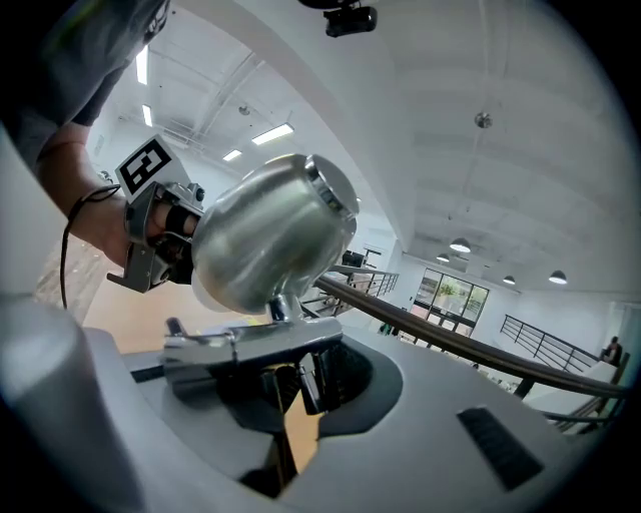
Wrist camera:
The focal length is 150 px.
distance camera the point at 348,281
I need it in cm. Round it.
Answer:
208
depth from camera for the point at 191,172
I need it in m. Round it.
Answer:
3.87
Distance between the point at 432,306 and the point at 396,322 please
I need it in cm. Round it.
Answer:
767
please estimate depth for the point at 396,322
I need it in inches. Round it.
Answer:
22
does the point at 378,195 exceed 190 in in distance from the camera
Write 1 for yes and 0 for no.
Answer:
0
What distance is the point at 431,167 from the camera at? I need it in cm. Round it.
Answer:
262
